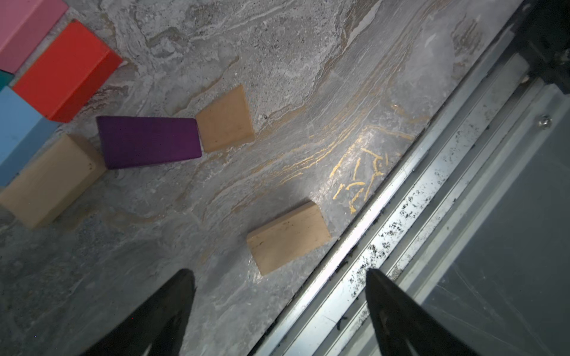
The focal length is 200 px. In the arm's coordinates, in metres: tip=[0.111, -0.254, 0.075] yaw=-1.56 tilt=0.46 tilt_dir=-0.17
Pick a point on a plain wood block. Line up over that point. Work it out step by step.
Plain wood block: at (289, 236)
Spot straight below the gripper: (274, 239)
Offset right in the picture: about 0.011 m
Offset up in the picture: about 0.001 m
Picture right, in the arm's axes = (cos(yaw), sin(yaw)) = (cos(-1.56), sin(-1.56)) = (0.011, -1.000)
Picture up, in the arm's axes = (-sin(yaw), cos(yaw)) = (1.000, 0.011)
Move = offset right * picture right + offset up * picture up = 0.011 * (0.011, -1.000) + 0.001 * (1.000, 0.011) = (0.001, -0.011) m
Target = tip + move = (0.111, -0.254) + (0.001, -0.011) = (0.112, -0.265) m
Length of the move = sqrt(0.001^2 + (-0.011)^2) = 0.011 m
Already lined up (within 0.02 m)? 0.011 < 0.02, so yes
